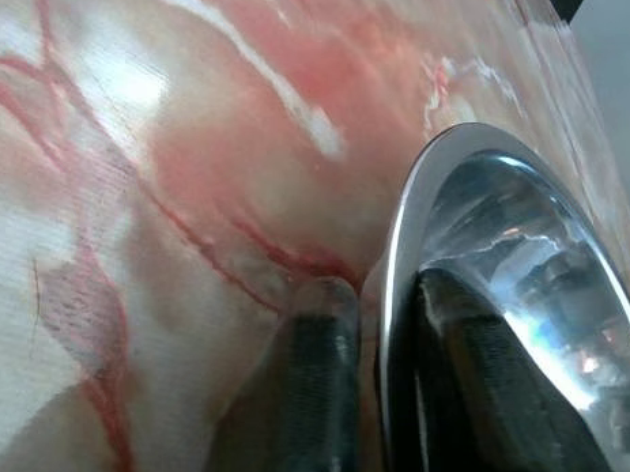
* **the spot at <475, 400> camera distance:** 6.3 cm
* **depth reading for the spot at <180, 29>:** 13.9 cm
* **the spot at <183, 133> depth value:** 12.6 cm
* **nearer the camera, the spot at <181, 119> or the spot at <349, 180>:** The spot at <181, 119>
